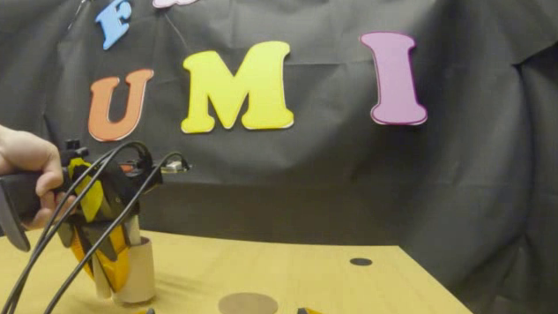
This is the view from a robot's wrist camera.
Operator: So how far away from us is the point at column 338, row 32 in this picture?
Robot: 75.4 centimeters.
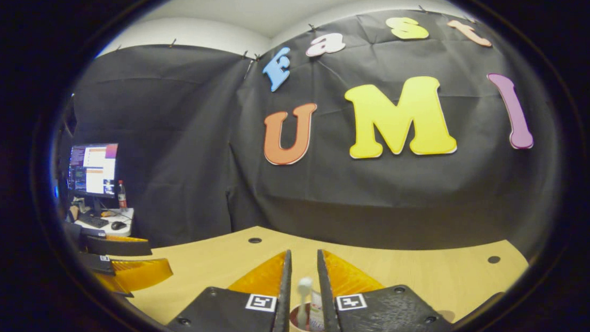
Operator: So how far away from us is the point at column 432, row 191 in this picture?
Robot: 35.7 centimeters.
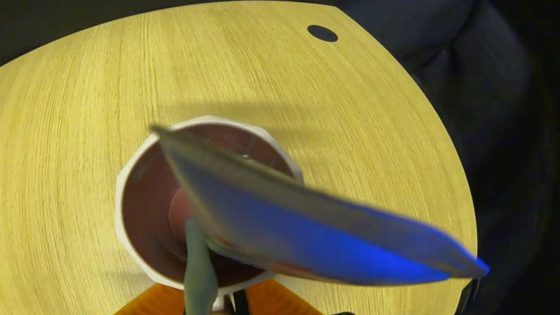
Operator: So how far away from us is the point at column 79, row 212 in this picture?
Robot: 17.1 centimeters.
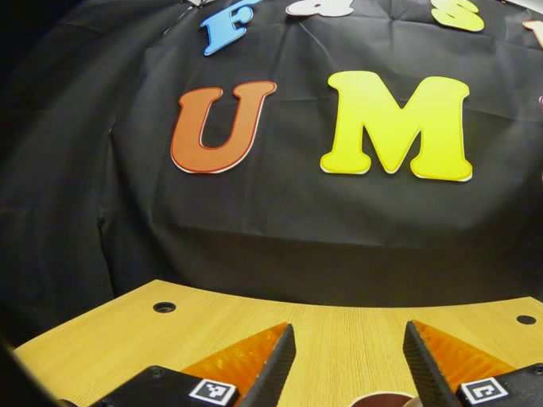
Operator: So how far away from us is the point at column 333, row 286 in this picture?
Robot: 48.9 centimeters.
